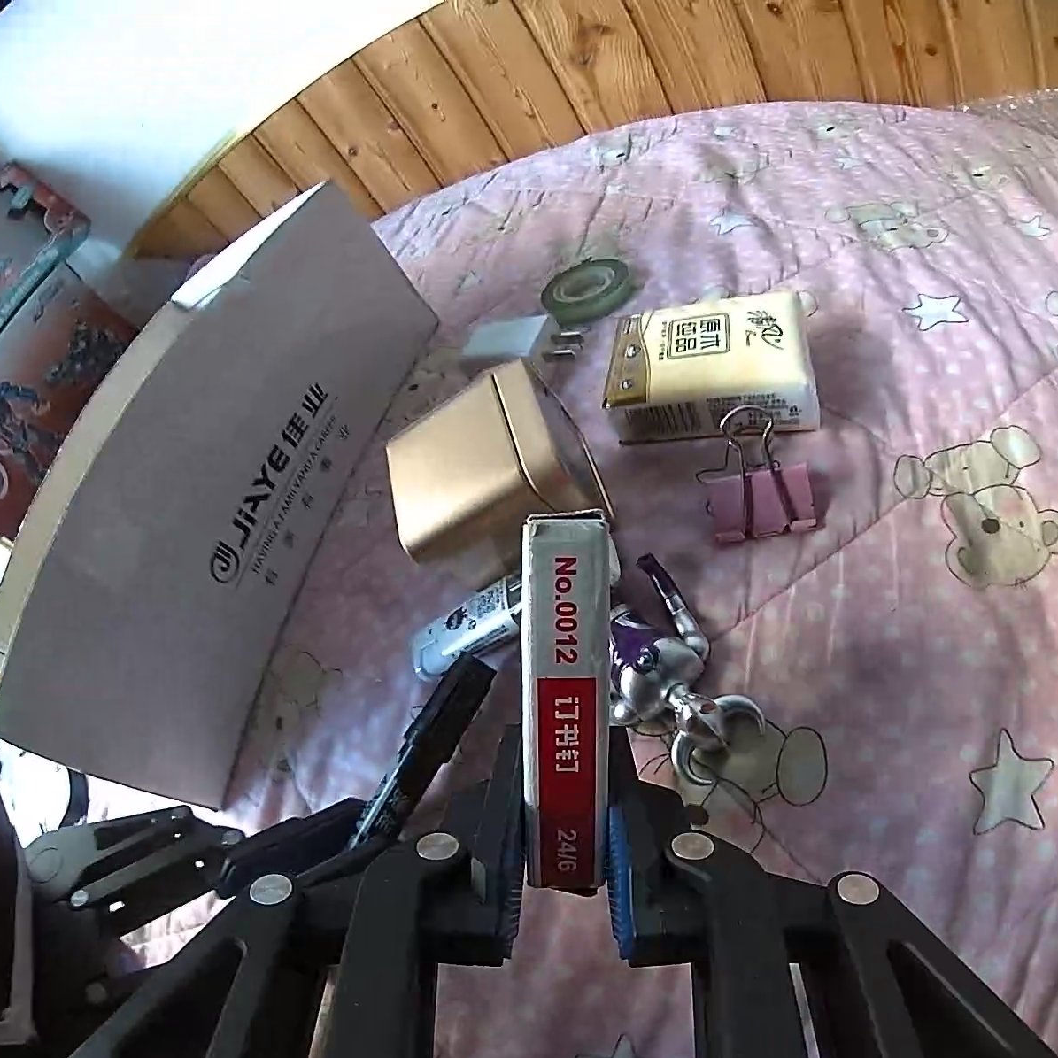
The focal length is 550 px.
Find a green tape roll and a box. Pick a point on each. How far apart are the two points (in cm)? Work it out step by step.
Green tape roll: at (583, 293), depth ≈ 24.9 cm
Box: at (563, 549), depth ≈ 9.3 cm
Offset in the image plane ≈ 15.0 cm
Depth offset = 24.9 - 9.3 = 15.6 cm
Straight-line distance = √(offset in the image plane² + depth offset²) = √(15.0² + 15.6²) = 21.6 cm
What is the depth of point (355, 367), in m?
0.26
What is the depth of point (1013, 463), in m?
0.13
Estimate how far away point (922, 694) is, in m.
0.12
